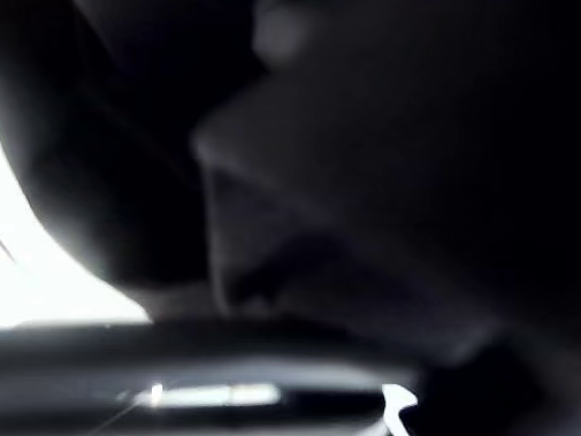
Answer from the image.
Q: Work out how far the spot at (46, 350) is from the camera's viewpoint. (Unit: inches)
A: about 2.3 in
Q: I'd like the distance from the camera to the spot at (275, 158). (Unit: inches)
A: about 2.6 in
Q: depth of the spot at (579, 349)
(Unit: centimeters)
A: about 8.4 cm
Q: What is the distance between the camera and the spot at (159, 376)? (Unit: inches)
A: about 2.4 in
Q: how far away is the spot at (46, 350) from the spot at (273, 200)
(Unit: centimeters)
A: about 4.6 cm
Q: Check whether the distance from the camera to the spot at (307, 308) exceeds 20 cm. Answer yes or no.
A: no
